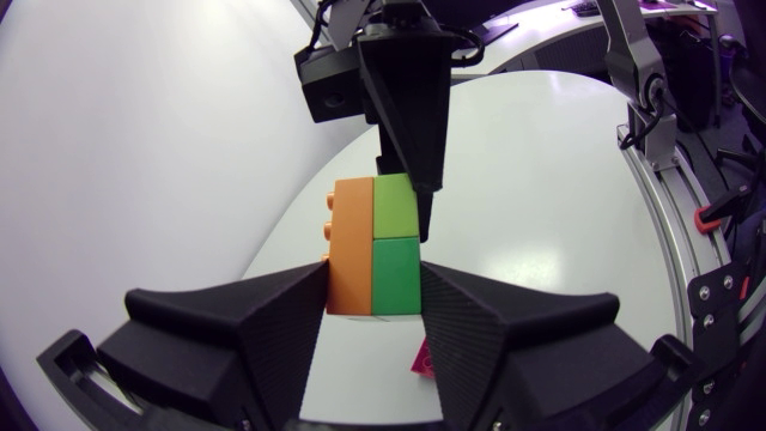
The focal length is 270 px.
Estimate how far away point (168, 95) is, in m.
0.576
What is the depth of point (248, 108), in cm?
80.3
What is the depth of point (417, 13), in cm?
11.5
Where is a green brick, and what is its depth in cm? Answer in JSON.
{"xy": [395, 252], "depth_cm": 10.4}
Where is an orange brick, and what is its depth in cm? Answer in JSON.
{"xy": [350, 291], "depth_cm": 9.9}
